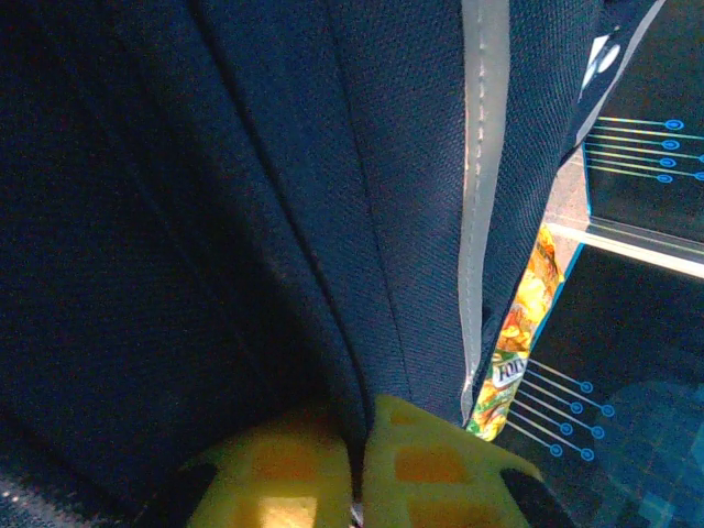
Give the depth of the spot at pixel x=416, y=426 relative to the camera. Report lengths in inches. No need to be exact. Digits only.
3
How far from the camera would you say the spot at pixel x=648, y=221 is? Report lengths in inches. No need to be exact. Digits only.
26
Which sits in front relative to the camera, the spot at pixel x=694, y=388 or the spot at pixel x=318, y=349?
spot at pixel x=318, y=349
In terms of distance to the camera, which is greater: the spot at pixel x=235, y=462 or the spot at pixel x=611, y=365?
spot at pixel x=611, y=365
